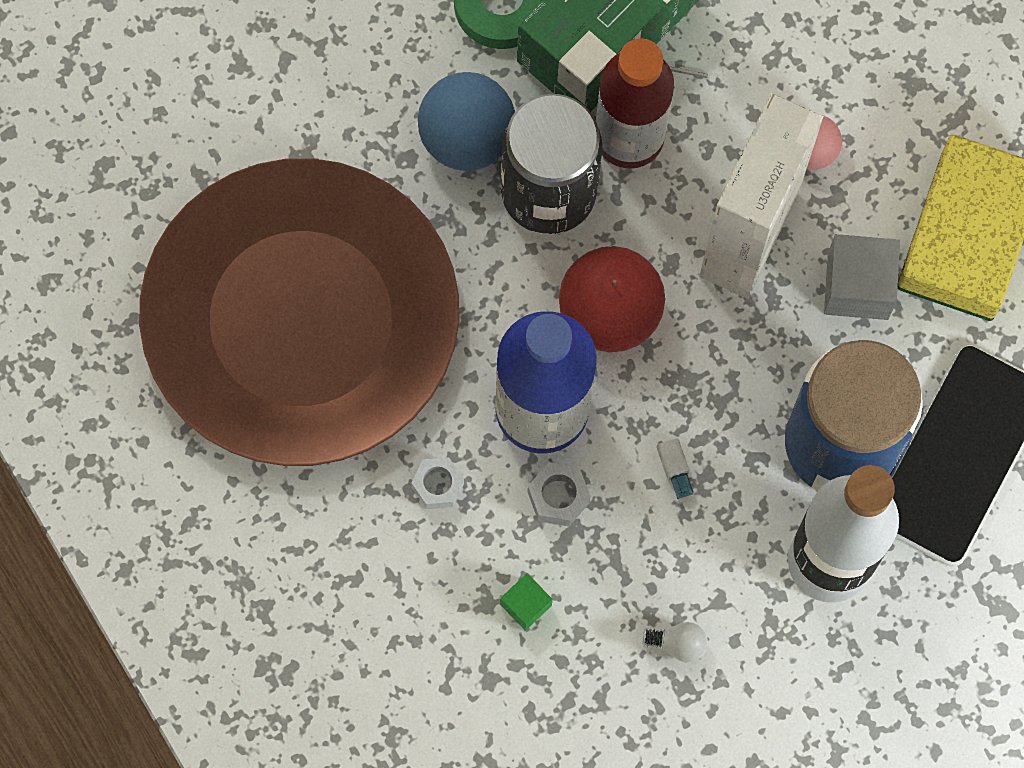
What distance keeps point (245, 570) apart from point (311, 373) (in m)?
0.148

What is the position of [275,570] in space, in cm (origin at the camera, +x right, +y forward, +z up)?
(-16.6, 222.7, -13.1)

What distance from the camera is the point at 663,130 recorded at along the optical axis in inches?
88.92

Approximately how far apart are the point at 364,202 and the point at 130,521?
282 mm

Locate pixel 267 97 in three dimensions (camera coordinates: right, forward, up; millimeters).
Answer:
(-178, 2315, 208)

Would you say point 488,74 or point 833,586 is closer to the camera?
point 833,586

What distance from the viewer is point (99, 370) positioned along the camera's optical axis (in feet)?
7.419

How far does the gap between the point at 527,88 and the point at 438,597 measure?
38.2 centimetres

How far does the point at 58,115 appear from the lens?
230.9cm

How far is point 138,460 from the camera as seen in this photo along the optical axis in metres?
2.245

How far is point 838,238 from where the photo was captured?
2.245m

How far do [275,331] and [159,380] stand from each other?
0.302 feet

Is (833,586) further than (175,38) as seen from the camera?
No

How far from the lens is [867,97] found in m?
2.321

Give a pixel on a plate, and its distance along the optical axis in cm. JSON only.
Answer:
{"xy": [299, 312], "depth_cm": 227.0}

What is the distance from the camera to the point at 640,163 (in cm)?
229.7

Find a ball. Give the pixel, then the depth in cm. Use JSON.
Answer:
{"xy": [465, 120], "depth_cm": 224.0}

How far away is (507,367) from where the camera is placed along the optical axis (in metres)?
2.117
